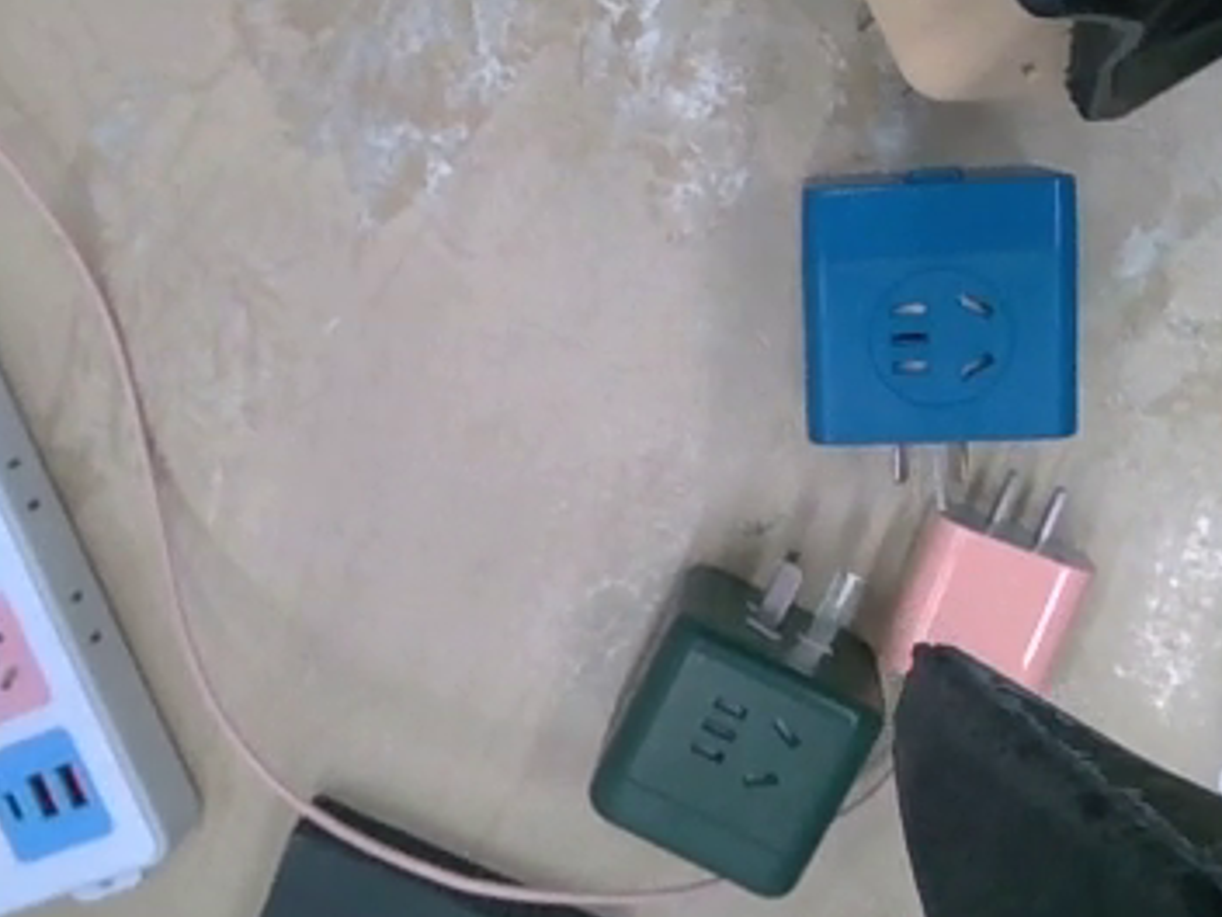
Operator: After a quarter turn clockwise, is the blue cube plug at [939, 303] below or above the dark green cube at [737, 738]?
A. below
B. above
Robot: A. below
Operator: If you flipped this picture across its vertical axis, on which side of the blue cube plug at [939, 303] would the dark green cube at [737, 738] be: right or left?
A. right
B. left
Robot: A. right
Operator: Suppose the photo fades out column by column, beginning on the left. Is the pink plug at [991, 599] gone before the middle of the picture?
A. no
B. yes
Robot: A. no
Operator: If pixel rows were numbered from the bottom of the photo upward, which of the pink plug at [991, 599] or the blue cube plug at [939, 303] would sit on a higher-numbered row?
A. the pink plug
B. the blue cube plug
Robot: B. the blue cube plug
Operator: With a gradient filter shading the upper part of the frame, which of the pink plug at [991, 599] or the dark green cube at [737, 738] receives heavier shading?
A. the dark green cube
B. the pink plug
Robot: B. the pink plug
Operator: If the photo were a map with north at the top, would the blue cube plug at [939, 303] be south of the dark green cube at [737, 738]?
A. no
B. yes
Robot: A. no
